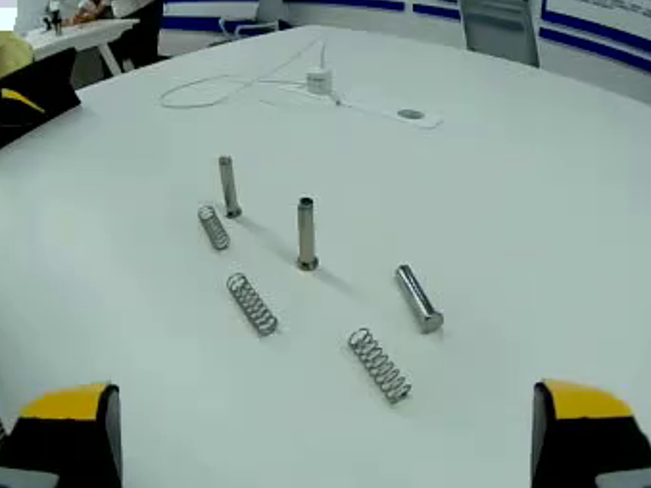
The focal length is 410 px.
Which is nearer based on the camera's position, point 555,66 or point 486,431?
point 486,431

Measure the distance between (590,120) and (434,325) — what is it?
59.8cm

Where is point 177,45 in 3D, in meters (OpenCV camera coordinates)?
(-1.601, -2.087, 3.735)

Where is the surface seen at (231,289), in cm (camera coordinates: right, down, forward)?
(-6.9, 3.4, 29.3)

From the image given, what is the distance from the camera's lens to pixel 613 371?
22.0 cm

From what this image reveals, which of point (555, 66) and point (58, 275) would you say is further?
point (555, 66)

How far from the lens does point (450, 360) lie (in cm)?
24.5

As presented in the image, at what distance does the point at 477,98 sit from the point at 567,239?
39.9cm

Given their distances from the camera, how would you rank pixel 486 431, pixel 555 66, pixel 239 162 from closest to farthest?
1. pixel 486 431
2. pixel 239 162
3. pixel 555 66

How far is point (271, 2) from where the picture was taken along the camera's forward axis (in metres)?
2.48

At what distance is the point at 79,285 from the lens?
0.29m

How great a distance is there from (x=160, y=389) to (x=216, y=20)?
3746 millimetres

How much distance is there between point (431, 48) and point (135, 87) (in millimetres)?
769

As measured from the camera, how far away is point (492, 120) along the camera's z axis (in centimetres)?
56.6

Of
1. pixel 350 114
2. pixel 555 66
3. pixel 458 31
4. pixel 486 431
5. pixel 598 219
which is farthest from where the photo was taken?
pixel 458 31

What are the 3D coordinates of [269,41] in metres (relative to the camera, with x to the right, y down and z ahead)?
(-0.160, -0.569, 1.033)

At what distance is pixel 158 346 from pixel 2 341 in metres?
0.14

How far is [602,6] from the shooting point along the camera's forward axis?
1.39 m

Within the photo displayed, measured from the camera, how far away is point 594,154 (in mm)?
481

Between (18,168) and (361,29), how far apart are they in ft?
7.97

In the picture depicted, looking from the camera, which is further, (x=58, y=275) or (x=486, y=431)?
(x=58, y=275)

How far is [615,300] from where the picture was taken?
271mm

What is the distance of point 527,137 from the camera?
0.52 m
